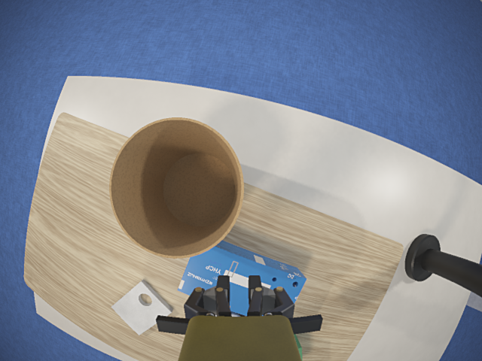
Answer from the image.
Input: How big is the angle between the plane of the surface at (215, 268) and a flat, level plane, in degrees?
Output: 0°
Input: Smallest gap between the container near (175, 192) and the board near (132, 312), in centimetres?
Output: 11 centimeters
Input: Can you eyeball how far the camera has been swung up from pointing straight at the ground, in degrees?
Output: 4°
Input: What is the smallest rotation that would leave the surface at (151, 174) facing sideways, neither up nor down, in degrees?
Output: 2°
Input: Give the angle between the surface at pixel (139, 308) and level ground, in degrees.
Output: 1°
